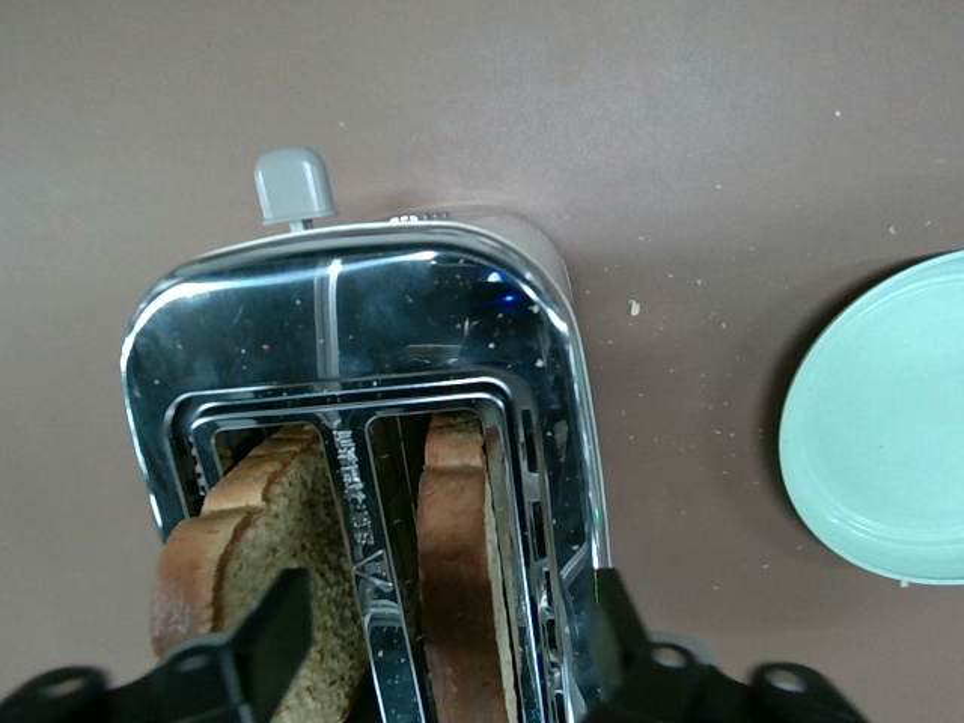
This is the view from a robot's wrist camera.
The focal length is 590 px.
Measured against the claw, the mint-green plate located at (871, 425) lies right.
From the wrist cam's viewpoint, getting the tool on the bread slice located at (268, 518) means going up.
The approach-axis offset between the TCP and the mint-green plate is 0.179 m.
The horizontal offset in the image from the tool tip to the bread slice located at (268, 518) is 0.058 m to the left.
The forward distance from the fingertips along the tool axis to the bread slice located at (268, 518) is 0.019 m.
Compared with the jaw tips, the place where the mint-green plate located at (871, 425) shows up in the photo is higher.
